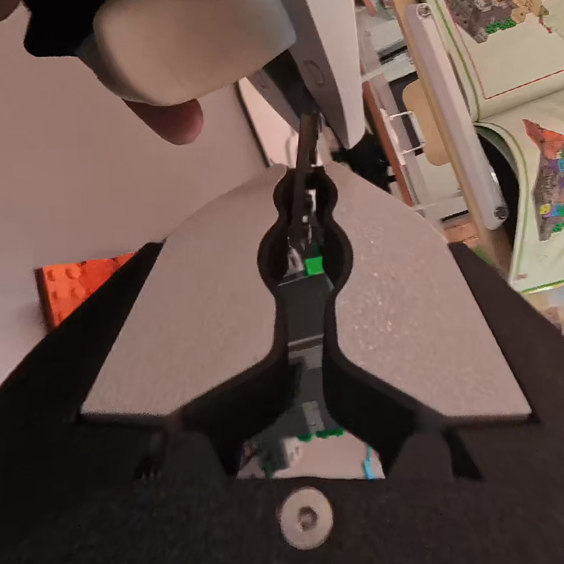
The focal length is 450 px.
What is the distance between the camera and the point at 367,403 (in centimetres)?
7.3

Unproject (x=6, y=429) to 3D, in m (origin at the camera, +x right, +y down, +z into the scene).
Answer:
(-0.037, 0.019, 0.069)

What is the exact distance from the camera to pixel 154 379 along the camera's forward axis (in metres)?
0.073

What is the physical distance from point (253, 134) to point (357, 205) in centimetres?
31.0

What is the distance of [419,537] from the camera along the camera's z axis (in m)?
0.053

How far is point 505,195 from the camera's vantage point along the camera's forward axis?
0.397 metres

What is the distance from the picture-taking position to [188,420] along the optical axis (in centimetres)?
6.9

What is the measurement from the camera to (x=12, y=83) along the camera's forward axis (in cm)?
18.2

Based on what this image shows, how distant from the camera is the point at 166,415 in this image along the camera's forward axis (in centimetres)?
6.9

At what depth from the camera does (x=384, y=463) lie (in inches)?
3.72

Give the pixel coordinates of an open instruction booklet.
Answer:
(556,68)

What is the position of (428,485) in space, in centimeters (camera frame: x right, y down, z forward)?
(1.7, 2.2, 5.6)

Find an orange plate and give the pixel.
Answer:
[83,287]
